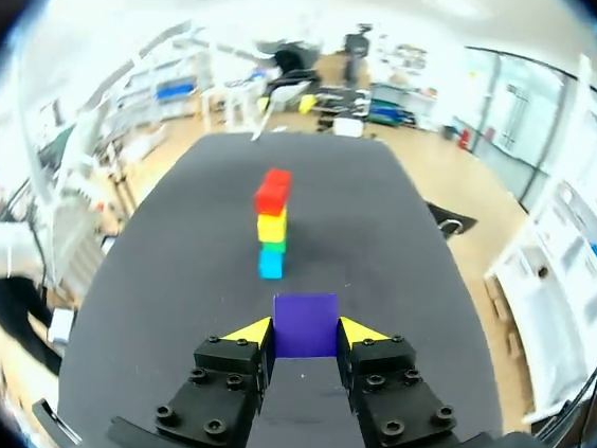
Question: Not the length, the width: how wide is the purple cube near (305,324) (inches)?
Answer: approximately 1.3 inches

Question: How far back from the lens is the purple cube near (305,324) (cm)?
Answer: approximately 11.1 centimeters

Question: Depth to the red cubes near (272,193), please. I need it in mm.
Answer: approximately 261 millimeters

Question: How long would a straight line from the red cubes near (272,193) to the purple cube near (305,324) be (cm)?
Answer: approximately 18.5 centimeters

